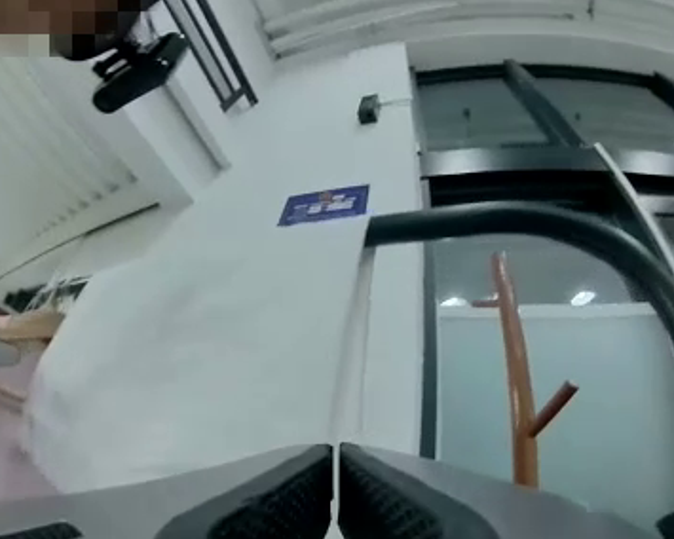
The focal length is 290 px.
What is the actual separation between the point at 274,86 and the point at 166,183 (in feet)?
5.609

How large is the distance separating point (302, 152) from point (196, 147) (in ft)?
1.962

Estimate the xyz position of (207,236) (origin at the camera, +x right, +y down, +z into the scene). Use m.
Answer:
(-0.506, -0.137, 1.079)

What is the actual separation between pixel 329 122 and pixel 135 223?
122.7cm

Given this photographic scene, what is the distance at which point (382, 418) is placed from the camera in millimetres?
489

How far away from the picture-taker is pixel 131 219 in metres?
1.548

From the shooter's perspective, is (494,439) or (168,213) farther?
(168,213)

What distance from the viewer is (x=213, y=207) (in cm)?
122.1

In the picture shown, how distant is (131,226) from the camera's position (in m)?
1.469

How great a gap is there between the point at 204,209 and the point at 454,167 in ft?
3.886

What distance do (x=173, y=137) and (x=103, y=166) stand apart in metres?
0.810

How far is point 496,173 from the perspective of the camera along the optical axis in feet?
4.025

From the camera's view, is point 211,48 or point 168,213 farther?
point 211,48

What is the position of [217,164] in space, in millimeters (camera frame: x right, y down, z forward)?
(-659, -596, 1507)

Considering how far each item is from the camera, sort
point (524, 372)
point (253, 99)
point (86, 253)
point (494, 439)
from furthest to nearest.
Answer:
point (253, 99), point (86, 253), point (494, 439), point (524, 372)

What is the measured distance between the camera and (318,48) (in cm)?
270.0

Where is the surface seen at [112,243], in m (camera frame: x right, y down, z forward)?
(-1.309, -0.179, 1.444)

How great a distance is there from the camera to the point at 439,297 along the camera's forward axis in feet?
3.453

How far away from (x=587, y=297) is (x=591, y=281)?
0.317ft

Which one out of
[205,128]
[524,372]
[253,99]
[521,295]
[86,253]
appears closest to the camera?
[524,372]

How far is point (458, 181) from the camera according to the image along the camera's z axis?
1298 mm

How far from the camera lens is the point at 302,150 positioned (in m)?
1.279

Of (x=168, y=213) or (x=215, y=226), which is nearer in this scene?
(x=215, y=226)
